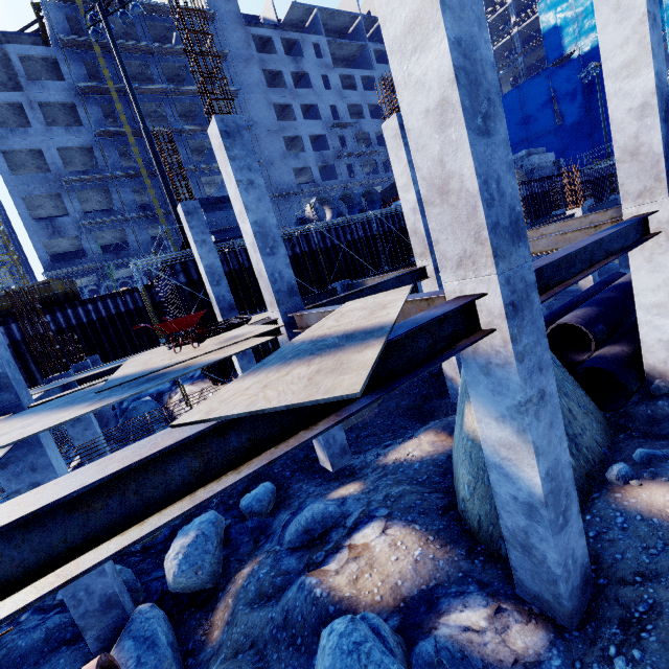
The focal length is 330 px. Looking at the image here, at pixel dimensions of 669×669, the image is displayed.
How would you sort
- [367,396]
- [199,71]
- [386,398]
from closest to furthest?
[367,396] → [199,71] → [386,398]

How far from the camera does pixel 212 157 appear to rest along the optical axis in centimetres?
4141

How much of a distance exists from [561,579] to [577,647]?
2.44ft

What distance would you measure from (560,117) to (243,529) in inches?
2594

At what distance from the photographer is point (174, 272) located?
1483cm

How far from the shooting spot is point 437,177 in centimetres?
311

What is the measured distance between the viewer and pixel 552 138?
49.8 meters

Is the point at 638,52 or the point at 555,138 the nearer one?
the point at 638,52

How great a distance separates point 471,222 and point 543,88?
212ft

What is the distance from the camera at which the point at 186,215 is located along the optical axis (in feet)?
35.7

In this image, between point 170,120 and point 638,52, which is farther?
point 170,120

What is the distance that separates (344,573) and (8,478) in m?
5.21

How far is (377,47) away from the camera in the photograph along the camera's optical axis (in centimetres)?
5147

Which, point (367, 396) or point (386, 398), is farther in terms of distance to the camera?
point (386, 398)

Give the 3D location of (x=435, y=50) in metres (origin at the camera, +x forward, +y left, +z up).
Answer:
(2.73, -0.82, 2.32)

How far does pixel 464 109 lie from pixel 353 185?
50.4 m

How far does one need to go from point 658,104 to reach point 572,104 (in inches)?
2261

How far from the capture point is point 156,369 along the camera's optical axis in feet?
13.7

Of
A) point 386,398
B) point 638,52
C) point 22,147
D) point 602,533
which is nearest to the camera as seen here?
point 602,533

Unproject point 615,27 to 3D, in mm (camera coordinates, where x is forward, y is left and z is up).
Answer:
(5285, -4435, 4847)

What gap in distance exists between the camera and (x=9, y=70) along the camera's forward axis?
3178cm

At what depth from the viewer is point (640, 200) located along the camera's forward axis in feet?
18.8

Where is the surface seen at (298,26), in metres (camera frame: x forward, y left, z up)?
(48.41, 5.22, 44.55)
